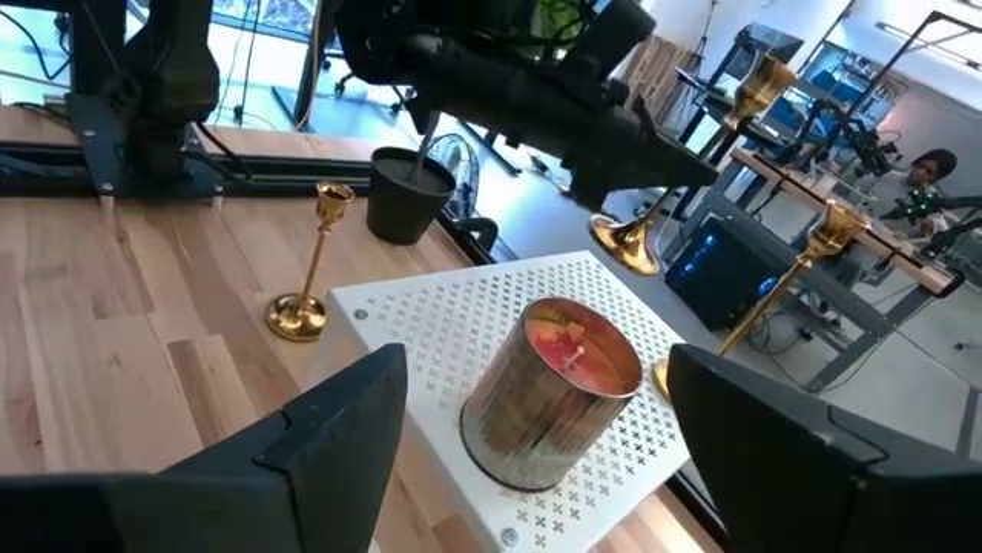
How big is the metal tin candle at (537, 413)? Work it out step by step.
Physical span ≈ 11.4 cm
Endpoints: (495, 478), (602, 317)
Span in the image = sqrt((602 - 495)^2 + (478 - 317)^2) = 193 px
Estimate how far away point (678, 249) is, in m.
3.26
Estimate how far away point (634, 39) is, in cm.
31.3
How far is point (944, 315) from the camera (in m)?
4.33
